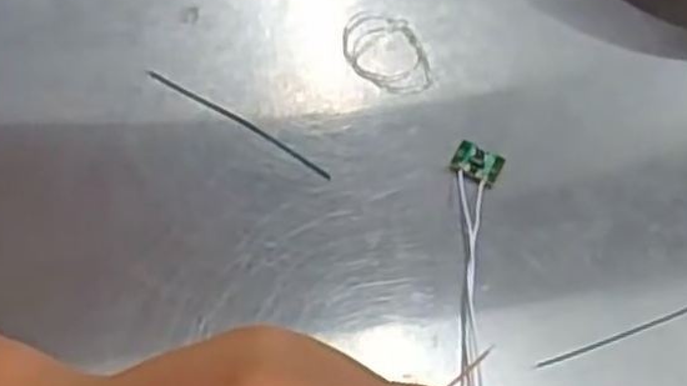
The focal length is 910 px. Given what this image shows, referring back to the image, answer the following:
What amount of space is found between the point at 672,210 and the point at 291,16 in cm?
15.1

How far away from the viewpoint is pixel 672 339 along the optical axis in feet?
0.935

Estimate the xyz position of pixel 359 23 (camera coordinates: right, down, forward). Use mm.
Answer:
(6, -61, 331)

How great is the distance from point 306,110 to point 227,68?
0.103ft

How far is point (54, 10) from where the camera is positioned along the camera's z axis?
1.091 ft

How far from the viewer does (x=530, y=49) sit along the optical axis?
0.333 m

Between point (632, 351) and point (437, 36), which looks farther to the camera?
point (437, 36)

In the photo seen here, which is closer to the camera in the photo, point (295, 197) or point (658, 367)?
point (658, 367)

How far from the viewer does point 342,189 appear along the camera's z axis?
30.7 centimetres

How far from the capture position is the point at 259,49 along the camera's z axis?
0.327 m

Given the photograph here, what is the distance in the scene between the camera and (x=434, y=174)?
0.998 feet

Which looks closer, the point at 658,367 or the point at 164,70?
the point at 658,367

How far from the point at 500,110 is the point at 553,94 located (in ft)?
0.074

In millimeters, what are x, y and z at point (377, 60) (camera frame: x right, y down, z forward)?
(12, -47, 326)

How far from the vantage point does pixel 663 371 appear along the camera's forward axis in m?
0.282

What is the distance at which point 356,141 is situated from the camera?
0.309m

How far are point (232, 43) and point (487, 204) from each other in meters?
0.106

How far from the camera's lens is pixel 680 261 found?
0.297 metres

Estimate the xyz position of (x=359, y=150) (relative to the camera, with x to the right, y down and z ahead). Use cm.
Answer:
(0.5, -1.4, 30.8)

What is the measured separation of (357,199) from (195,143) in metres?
0.059

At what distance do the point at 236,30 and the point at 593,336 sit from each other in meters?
0.163
